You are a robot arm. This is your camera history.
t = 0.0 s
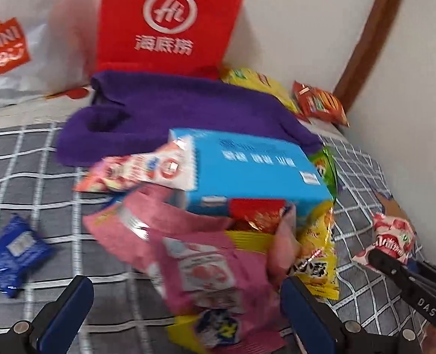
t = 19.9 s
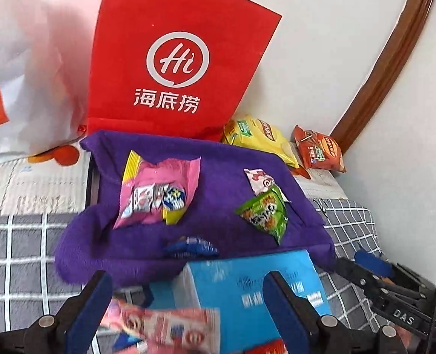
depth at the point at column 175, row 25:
24.2 cm
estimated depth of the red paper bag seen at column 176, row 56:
27.5 cm
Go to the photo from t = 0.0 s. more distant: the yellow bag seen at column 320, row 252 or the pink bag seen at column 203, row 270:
the yellow bag
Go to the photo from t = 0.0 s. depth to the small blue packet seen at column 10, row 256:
11.1 cm
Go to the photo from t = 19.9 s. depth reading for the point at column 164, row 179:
23.2 cm
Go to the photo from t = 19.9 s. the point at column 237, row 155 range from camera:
40.0 cm
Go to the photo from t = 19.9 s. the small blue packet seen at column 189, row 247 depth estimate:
21.4 cm
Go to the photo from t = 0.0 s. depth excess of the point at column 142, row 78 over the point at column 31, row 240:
22.5 cm
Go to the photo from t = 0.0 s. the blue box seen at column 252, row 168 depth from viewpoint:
19.6 cm
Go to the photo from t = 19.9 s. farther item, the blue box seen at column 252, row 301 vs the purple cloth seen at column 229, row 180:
the purple cloth
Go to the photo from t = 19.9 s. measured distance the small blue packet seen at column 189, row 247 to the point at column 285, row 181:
25.4 cm
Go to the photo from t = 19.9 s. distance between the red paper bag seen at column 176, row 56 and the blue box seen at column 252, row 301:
29.5 cm
